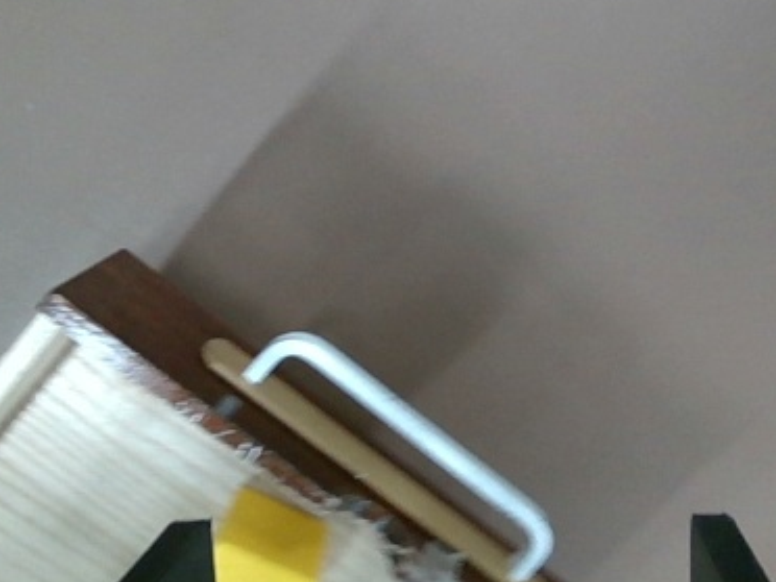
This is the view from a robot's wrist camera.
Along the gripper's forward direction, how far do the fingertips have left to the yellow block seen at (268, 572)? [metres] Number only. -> 0.177
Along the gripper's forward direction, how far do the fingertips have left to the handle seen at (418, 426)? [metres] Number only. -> 0.198
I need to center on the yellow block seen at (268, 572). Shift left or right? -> left
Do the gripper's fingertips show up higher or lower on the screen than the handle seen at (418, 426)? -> Lower.
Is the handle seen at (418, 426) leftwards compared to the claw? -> Yes.
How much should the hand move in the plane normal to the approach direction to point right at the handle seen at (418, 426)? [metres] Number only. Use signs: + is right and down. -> [-0.028, 0.048]
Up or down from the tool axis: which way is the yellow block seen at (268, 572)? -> down
